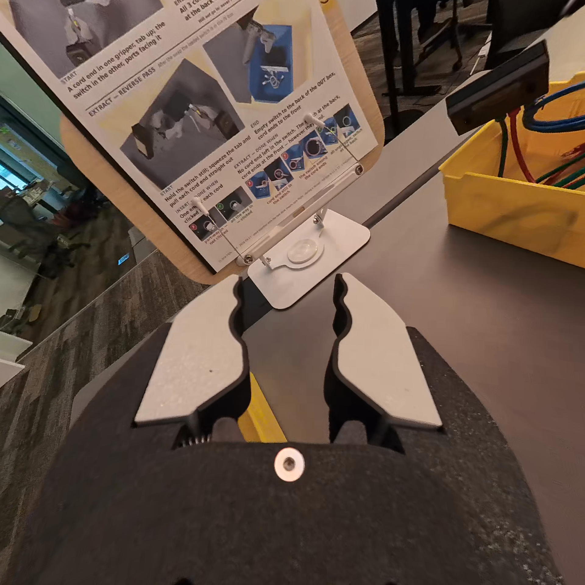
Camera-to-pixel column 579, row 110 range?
About 336 mm.
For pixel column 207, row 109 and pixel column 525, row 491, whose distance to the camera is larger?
Pixel column 207, row 109.
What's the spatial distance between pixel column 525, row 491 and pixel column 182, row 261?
About 331 mm.
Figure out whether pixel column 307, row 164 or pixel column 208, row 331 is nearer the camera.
Pixel column 208, row 331.
